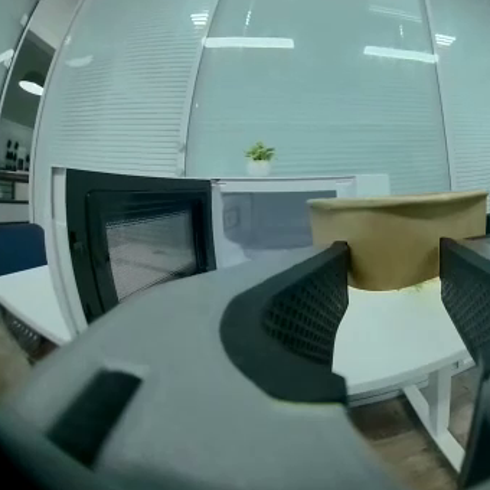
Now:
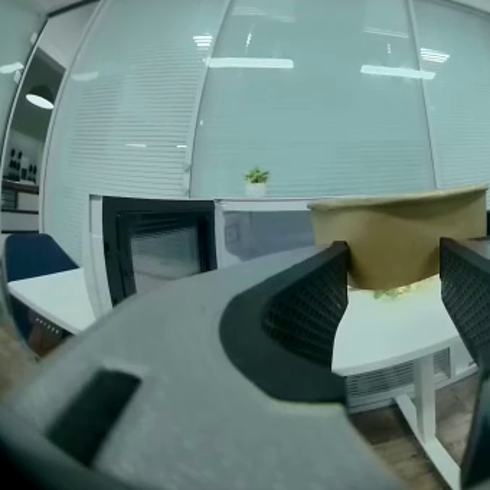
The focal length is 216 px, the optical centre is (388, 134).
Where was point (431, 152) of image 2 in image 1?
[443, 134]
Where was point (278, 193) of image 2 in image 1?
[282, 174]
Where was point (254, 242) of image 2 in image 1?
[255, 227]
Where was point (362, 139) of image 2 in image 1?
[371, 119]
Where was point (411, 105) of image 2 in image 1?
[417, 89]
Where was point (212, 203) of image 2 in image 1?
[208, 183]
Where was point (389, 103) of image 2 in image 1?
[400, 81]
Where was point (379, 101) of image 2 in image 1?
[389, 79]
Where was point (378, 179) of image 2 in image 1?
[388, 162]
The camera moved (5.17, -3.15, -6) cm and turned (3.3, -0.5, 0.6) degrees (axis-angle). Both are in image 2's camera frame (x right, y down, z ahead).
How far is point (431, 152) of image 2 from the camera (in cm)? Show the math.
Match in image 1: (443, 134)
Lens distortion: small
Without the rotation = (443, 134) rotated by (-3.3, 0.5, -0.6) degrees = (445, 146)
Parallax in x = 445 − 431 = 14 px
Pixels from centre = 445 − 388 = 57 px
Depth = (focal length × move right − pixels from centre × move ahead) ÷ parallax = (216 × 5.17 − 57 × (-6)) ÷ 14 = (1116.72 − (-342)) ÷ 14 = 1458.72 ÷ 14 = 104.2 cm
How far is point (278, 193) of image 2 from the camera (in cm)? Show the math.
Match in image 1: (282, 174)
Lens distortion: too large to triangulate
Depth ≈ 78.8 cm
